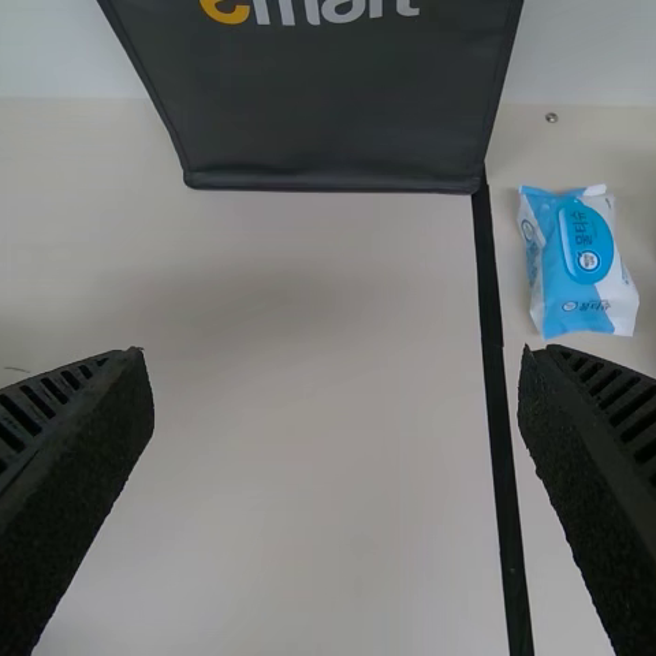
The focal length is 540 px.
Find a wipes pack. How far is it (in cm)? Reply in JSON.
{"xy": [581, 283], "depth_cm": 43.9}
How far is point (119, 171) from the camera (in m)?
0.549
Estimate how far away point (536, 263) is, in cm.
47.3
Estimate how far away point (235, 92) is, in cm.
43.8
